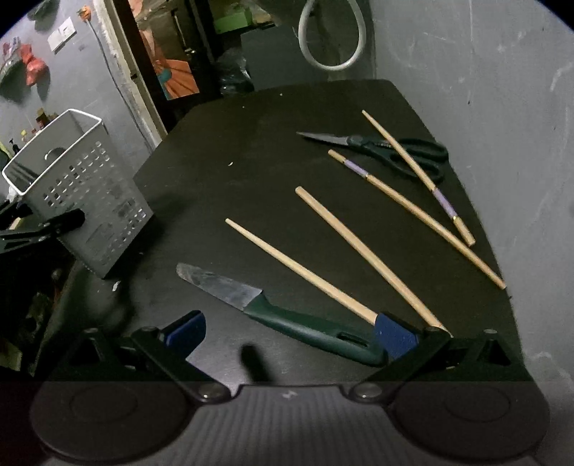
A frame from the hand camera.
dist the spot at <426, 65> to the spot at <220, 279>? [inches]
I get 14.5 in.

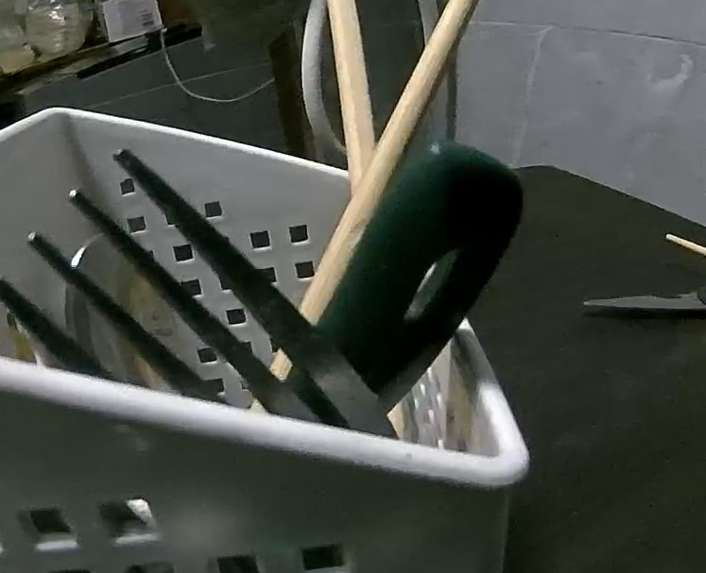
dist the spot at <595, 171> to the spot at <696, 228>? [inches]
I get 5.6 in.

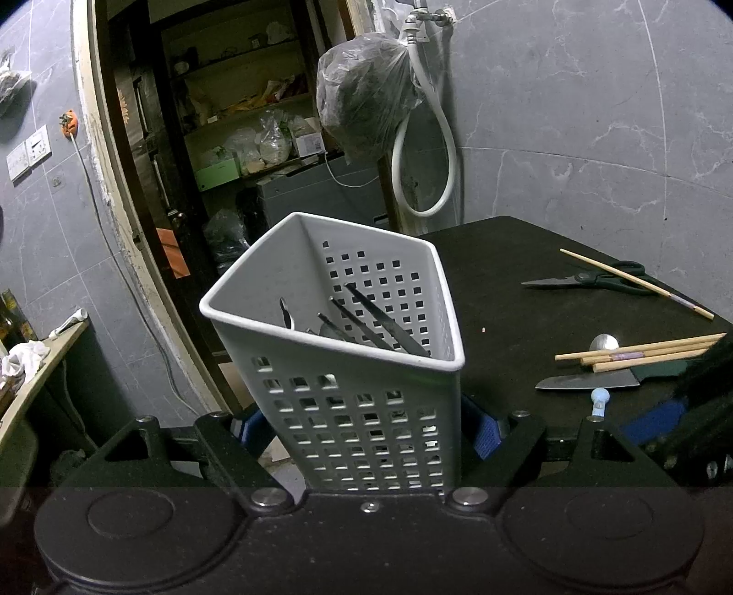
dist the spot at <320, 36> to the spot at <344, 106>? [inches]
I get 55.3 in.

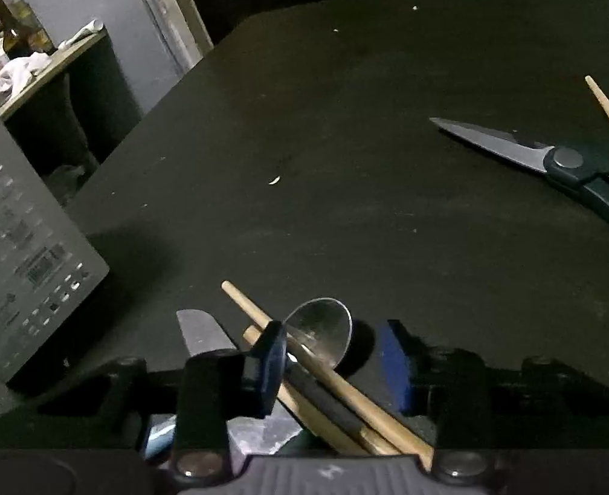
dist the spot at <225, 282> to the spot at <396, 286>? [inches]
I get 3.4 in.

